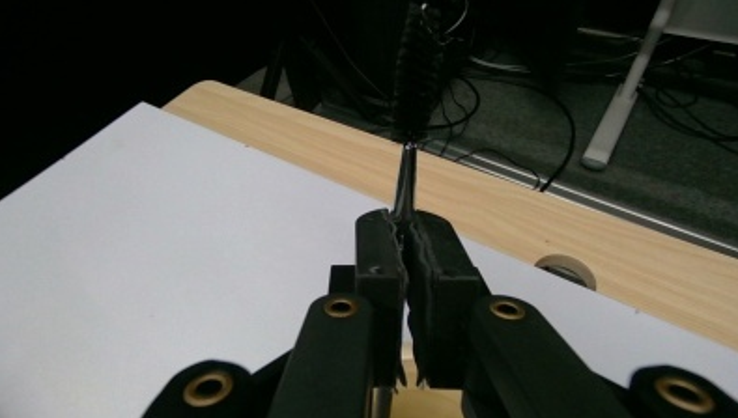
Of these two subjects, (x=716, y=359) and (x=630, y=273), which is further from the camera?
(x=630, y=273)

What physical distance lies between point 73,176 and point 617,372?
0.56 metres

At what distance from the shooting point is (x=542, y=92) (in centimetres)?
153.2

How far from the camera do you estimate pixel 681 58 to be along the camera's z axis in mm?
1482

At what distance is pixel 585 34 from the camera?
1710 millimetres

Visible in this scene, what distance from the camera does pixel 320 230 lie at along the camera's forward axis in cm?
37.1

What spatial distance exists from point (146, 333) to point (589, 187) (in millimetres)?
1253

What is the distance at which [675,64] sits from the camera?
1493 mm

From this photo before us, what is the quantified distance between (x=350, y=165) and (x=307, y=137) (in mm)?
77

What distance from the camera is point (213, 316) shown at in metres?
0.33

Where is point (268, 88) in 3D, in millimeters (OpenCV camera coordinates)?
(-345, -413, 1383)

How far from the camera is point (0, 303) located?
1.180 feet

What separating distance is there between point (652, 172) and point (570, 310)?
1194 millimetres

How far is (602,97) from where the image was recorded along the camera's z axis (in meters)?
1.47

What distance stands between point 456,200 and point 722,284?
217mm

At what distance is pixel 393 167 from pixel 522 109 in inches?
47.80

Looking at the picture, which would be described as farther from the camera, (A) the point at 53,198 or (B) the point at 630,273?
(A) the point at 53,198

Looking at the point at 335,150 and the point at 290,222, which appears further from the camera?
the point at 335,150

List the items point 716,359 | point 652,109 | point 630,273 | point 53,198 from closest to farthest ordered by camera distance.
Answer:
point 716,359 < point 630,273 < point 53,198 < point 652,109

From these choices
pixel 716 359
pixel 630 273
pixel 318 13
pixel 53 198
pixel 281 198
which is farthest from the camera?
pixel 318 13

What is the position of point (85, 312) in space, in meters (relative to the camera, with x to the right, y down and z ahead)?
(-0.247, 0.090, 0.344)

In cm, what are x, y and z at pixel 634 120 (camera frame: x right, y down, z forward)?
(89.2, -29.9, 138.4)

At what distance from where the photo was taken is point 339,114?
155.1 centimetres
